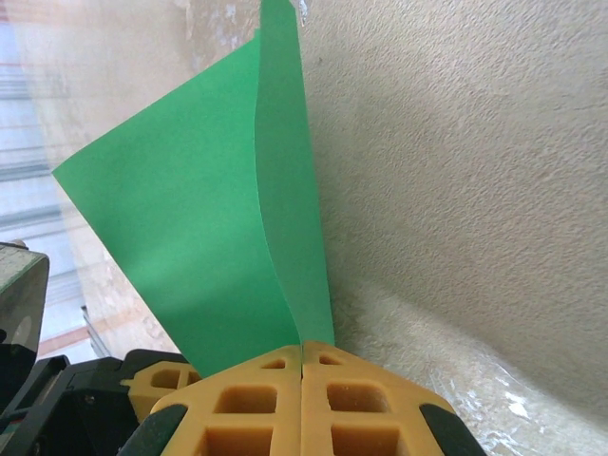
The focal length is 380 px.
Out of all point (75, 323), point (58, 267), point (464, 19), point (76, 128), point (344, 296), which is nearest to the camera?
point (464, 19)

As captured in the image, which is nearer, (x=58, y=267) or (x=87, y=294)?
(x=87, y=294)

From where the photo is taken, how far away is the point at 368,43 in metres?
0.094

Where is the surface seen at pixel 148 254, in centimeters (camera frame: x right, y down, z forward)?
(-4.7, 0.9, 11.5)

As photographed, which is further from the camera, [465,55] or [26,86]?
[26,86]

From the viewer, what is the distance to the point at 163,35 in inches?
6.93

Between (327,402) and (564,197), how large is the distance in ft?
0.192

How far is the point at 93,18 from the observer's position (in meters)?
0.243

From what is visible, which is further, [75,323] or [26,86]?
[75,323]

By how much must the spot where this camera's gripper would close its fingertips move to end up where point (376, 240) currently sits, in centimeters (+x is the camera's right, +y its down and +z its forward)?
(2.1, -3.0, 1.5)

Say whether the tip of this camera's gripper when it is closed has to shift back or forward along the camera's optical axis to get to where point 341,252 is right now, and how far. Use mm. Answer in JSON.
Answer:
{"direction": "forward", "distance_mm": 27}

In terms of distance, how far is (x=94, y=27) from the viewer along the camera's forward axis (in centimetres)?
24.6

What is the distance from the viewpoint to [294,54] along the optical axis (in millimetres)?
92

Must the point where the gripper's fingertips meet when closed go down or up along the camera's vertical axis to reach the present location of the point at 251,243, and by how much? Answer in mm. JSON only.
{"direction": "up", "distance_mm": 29}

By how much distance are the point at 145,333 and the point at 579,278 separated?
355 millimetres

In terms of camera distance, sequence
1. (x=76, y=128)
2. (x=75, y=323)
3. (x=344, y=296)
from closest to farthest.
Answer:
(x=344, y=296)
(x=76, y=128)
(x=75, y=323)

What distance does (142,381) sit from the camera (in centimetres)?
13.7

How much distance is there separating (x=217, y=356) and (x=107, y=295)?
388mm

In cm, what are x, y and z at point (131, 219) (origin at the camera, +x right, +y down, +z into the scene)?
(-5.1, -0.2, 11.1)

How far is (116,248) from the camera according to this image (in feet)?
0.375

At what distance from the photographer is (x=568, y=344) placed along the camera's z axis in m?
0.077

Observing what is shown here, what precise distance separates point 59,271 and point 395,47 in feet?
2.253

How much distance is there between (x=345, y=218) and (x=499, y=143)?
0.050 metres

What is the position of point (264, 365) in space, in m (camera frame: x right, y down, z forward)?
(-0.008, 0.030, 0.079)

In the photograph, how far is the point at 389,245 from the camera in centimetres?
10.5

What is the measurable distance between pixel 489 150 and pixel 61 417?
0.151m

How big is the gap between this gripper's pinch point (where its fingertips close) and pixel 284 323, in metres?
0.021
